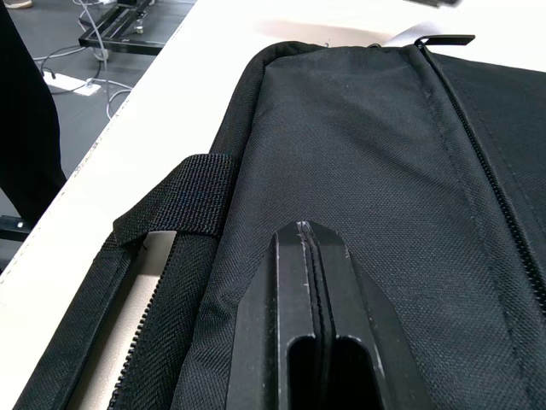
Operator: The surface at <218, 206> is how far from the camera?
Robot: roughly 4.5 inches
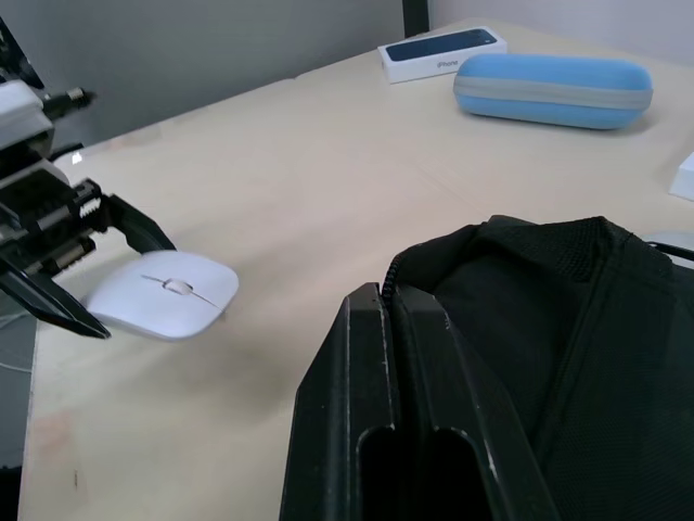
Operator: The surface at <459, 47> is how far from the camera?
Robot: roughly 23.7 inches
